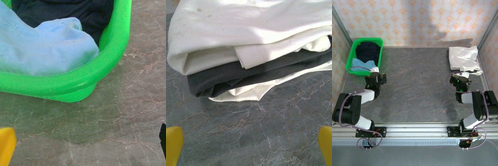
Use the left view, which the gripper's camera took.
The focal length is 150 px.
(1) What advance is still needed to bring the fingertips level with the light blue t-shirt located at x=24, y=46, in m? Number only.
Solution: 0.096
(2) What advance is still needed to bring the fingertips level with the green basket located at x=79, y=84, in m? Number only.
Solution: 0.020
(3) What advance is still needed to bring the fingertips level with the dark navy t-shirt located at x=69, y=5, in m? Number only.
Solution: 0.241
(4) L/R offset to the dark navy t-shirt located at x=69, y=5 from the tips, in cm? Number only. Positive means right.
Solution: -3.6
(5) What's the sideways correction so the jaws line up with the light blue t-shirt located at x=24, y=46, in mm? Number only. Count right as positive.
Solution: -73
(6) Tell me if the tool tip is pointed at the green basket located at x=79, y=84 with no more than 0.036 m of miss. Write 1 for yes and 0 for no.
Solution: 1
